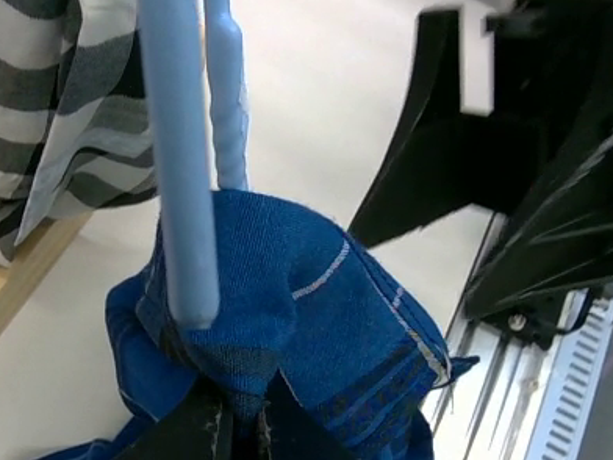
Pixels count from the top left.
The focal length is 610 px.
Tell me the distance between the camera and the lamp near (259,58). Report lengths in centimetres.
not in the image
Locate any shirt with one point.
(269,296)
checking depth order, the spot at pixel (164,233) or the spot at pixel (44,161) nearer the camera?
the spot at pixel (164,233)
